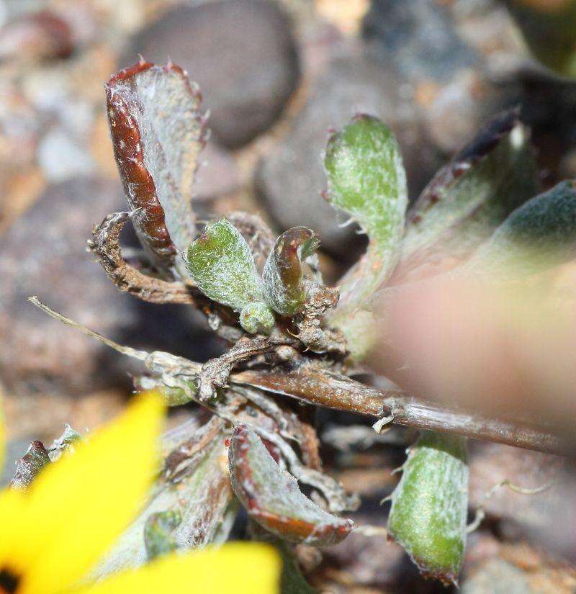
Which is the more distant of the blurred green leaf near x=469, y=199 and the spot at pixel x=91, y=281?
spot at pixel x=91, y=281

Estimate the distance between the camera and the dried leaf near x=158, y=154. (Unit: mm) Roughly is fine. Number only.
87

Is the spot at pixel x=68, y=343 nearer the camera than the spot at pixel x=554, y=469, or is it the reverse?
spot at pixel x=554, y=469

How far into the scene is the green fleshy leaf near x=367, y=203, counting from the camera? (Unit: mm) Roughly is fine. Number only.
93

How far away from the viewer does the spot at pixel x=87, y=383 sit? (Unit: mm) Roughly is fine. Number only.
130

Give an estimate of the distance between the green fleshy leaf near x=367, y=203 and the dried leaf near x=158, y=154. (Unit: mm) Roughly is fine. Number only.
18

